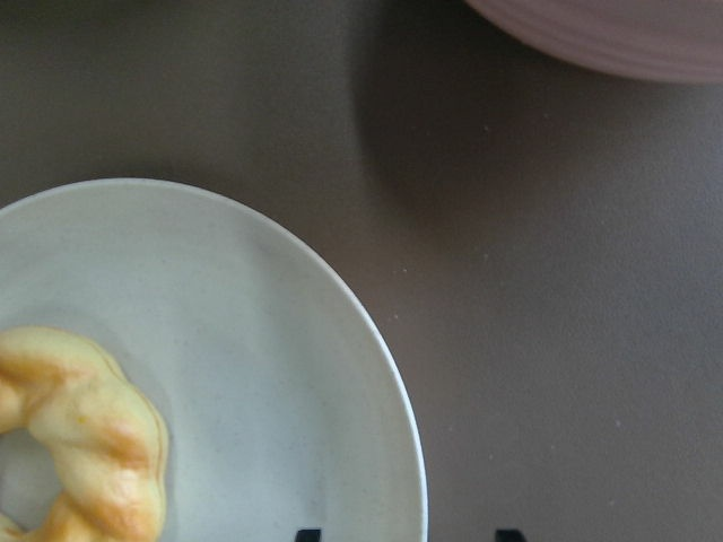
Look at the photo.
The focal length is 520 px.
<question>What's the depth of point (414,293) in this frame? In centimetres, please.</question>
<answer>17.8 cm</answer>
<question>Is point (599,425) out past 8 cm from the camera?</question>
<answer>yes</answer>
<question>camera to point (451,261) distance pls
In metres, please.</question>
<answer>0.177 m</answer>
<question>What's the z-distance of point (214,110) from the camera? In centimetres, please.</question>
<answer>19.5 cm</answer>
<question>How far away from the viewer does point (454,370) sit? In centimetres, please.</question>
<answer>17.4 cm</answer>
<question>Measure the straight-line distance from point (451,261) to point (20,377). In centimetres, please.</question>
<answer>14.7 cm</answer>
